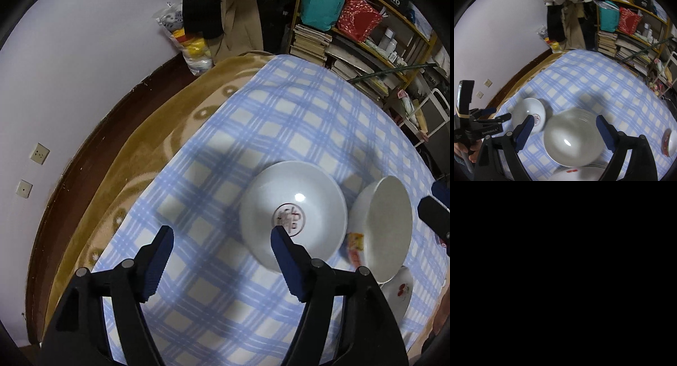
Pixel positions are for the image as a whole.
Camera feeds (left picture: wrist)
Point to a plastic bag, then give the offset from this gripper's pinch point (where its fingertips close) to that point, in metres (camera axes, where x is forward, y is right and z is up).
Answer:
[191,48], offset (0.561, -0.164, 0.738)

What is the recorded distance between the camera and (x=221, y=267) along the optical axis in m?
0.182

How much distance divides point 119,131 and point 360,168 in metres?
1.011

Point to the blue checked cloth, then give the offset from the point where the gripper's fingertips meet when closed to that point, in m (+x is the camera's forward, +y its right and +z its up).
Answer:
(281, 135), offset (0.102, 0.084, 0.104)

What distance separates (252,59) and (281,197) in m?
0.344

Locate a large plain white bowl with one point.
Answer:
(382,228)

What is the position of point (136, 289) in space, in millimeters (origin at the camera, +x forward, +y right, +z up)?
(59, -38, -47)

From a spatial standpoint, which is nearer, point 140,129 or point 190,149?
point 190,149

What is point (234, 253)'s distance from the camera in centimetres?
18.7

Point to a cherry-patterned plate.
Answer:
(399,293)

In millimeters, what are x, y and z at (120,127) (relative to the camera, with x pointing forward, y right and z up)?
(802, -558, 305)

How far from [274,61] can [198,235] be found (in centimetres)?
39.0

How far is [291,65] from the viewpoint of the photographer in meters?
0.307

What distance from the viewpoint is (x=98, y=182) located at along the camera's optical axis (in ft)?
2.346

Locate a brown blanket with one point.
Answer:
(157, 146)

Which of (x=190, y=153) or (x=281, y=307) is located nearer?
(x=281, y=307)

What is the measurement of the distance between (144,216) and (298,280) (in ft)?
0.641

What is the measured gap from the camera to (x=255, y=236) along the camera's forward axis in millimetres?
175

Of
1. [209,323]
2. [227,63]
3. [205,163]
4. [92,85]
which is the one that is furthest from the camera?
[92,85]

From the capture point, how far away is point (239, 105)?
0.859 feet

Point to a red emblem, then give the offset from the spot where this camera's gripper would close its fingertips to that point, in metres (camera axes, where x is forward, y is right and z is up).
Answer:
(292,217), offset (0.061, 0.083, -0.005)

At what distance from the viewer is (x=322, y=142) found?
22.3cm

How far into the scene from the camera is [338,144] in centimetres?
22.2
